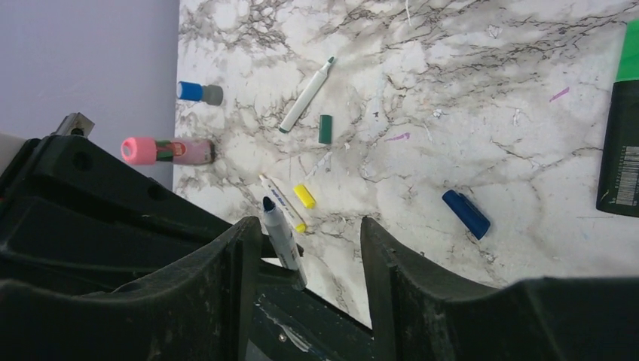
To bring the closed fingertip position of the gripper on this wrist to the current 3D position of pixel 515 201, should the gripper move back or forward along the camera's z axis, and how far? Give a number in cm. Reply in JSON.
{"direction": "forward", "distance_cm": 7.9}

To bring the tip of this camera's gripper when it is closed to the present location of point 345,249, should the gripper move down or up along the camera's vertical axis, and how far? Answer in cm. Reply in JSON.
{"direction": "down", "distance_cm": 5.2}

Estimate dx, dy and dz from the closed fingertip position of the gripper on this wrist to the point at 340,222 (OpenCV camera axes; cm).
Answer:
(2.6, 2.4, 20.1)

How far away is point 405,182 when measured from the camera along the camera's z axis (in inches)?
11.49

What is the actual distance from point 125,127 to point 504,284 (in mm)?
716

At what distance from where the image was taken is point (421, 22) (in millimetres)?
274

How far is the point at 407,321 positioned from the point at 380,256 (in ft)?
0.103

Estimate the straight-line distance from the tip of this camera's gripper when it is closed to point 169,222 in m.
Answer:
0.066

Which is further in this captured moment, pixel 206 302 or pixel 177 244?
pixel 177 244

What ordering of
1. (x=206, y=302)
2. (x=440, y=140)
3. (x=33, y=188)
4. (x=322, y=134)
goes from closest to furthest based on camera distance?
(x=206, y=302)
(x=33, y=188)
(x=440, y=140)
(x=322, y=134)

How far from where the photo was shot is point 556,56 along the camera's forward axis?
0.208m

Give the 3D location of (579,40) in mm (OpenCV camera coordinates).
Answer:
(159, -88, 199)

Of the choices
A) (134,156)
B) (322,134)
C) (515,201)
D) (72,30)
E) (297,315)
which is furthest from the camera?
(72,30)

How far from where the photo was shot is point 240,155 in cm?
49.4

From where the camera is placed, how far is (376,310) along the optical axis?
100mm

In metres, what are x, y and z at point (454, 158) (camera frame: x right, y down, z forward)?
(0.105, -0.019, 0.259)

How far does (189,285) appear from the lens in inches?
2.87

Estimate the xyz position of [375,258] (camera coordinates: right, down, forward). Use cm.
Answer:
(1.7, 2.3, 10.0)

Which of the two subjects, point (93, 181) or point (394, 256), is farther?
point (93, 181)

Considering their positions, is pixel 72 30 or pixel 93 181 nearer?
pixel 93 181

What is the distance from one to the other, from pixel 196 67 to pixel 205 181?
8.27 inches

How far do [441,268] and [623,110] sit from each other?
17.0 cm

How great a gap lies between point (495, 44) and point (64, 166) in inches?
10.51

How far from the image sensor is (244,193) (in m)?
0.489

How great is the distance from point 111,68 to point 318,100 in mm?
504

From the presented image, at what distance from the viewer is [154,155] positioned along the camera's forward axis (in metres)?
0.485

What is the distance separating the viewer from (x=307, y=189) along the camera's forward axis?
0.385 metres
